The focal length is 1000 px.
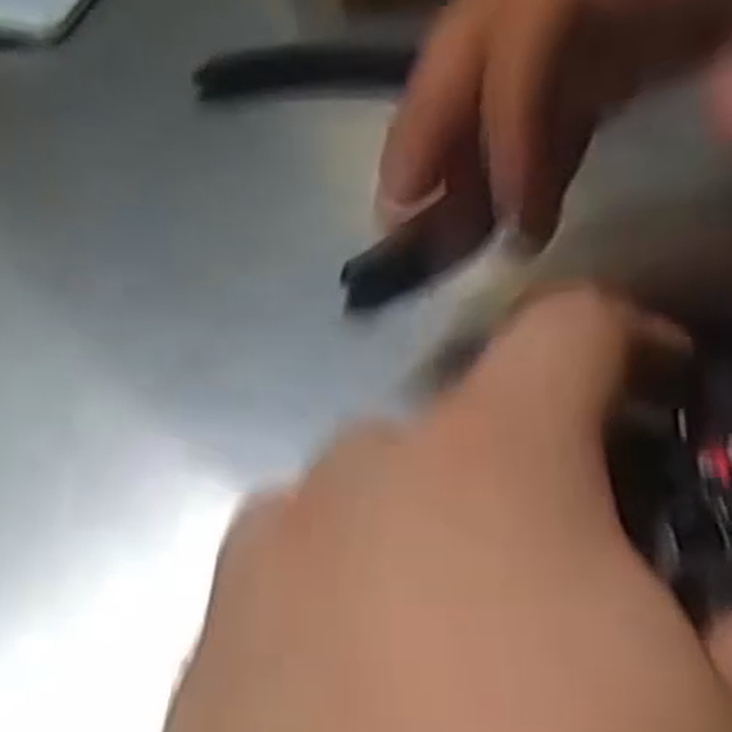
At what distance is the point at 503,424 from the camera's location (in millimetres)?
135

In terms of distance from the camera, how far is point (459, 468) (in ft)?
0.415

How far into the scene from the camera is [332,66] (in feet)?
1.111

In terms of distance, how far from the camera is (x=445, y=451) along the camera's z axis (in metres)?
0.129

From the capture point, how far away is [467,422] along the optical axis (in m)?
0.135

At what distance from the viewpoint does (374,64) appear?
0.339 metres
